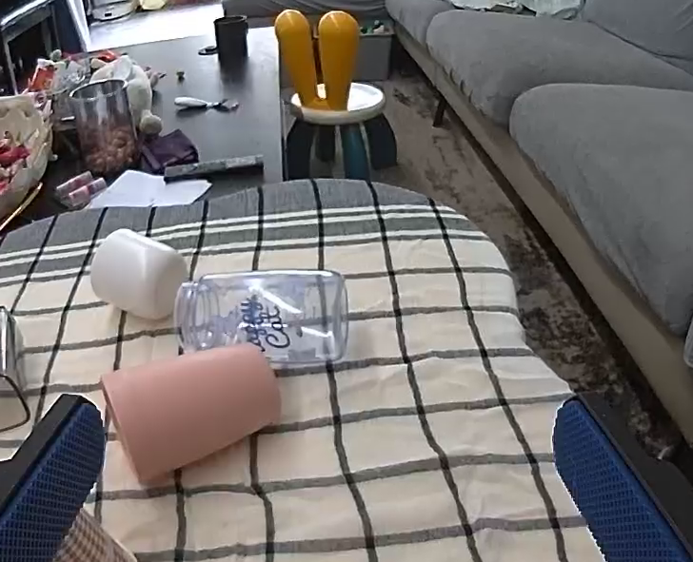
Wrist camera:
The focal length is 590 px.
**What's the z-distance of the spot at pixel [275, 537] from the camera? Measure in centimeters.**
33.2 cm

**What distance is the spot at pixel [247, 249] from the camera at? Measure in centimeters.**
56.8 cm

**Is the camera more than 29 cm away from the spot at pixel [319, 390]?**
Yes

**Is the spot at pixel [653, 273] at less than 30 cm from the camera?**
No

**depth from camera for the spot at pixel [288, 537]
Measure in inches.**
13.0 in

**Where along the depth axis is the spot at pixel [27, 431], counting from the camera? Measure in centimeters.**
38.9 cm

